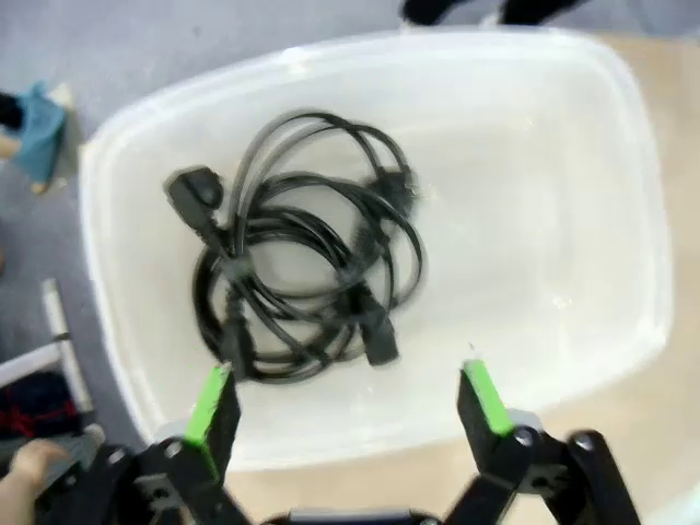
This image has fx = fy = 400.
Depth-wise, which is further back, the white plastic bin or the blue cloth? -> blue cloth
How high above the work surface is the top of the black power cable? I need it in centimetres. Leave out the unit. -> 6.4
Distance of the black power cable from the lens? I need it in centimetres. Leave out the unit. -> 29.3
